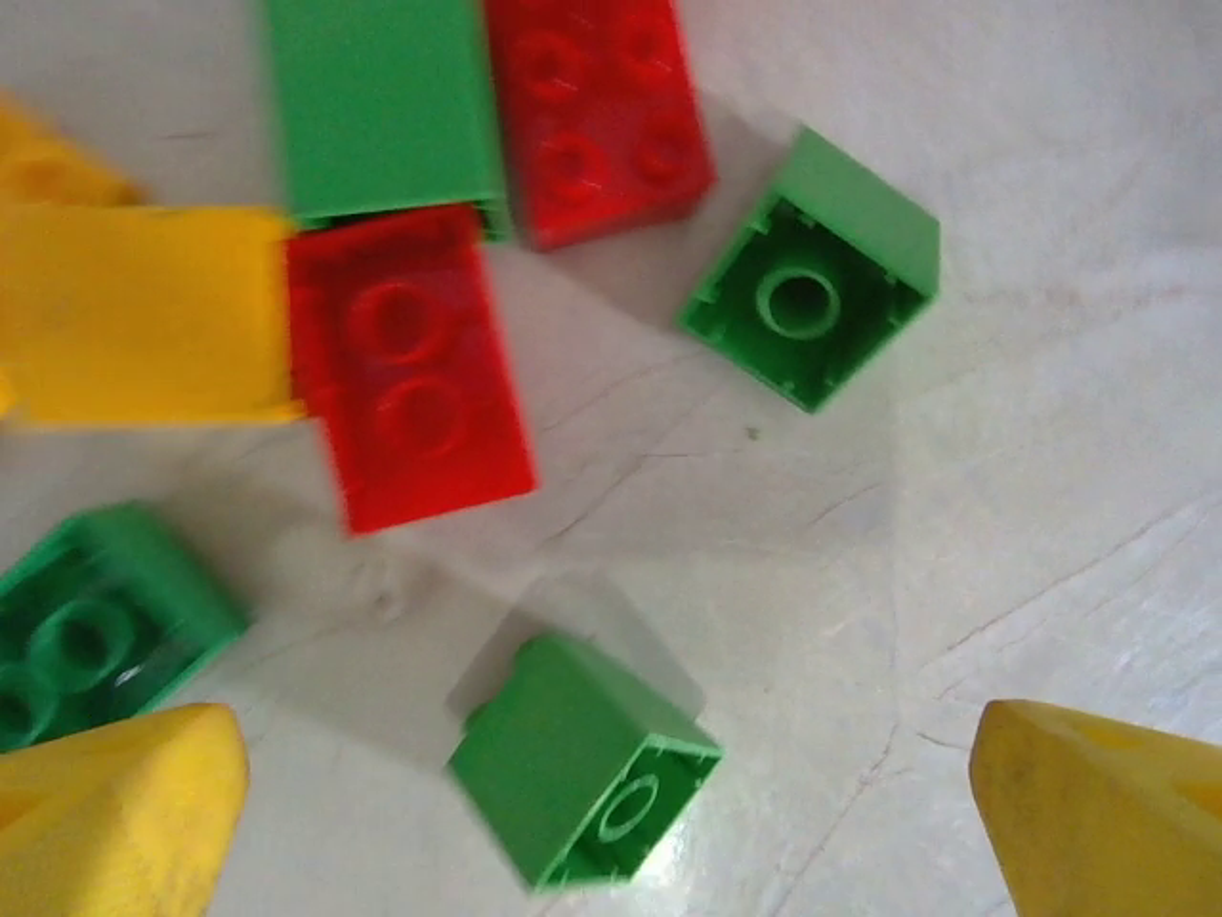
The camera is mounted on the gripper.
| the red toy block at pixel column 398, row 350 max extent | 0.047 meters |
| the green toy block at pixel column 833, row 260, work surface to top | 0.033 meters |
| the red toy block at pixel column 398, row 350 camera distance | 0.121 meters |
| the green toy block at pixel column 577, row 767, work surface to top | 0.031 meters |
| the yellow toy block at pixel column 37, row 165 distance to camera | 0.125 meters |
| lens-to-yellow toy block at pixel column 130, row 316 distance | 0.108 meters |
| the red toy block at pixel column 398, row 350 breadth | 0.032 meters |
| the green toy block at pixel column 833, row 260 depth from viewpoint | 0.123 meters |
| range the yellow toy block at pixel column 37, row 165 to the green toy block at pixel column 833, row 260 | 0.134 meters |
